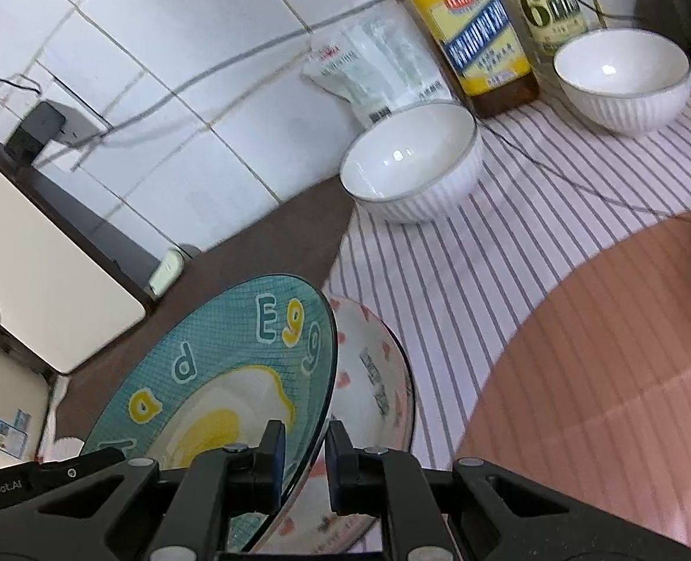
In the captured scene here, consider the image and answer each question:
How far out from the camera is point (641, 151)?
272mm

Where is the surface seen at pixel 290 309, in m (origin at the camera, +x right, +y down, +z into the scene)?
(-0.026, 0.014, 0.206)

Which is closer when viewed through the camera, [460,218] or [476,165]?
[476,165]

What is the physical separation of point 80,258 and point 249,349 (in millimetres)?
384

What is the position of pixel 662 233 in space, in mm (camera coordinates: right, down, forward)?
(209, -38, 229)

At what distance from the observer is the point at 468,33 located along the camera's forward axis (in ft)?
1.070

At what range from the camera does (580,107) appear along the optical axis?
287 mm

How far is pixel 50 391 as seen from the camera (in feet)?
2.072

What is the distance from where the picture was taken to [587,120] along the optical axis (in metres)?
0.322

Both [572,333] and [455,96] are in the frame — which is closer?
[572,333]

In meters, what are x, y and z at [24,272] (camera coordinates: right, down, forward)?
(-0.439, -0.025, 0.479)

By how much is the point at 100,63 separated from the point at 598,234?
476 millimetres

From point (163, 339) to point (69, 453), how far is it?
1.277 feet

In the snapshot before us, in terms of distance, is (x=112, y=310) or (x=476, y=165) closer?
(x=476, y=165)

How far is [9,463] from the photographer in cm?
47.8

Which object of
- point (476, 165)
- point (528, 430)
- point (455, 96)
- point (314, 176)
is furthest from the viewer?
point (314, 176)

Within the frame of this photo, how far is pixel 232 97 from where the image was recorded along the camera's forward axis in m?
0.421

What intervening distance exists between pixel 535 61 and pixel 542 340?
0.300 metres

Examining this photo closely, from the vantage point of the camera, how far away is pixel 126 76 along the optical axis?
379 millimetres

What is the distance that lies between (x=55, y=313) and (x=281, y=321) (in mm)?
501

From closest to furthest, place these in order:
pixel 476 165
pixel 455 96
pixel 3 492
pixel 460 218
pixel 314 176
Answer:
pixel 3 492
pixel 476 165
pixel 460 218
pixel 455 96
pixel 314 176

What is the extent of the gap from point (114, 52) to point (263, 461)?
44.3 cm

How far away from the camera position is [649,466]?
161 mm
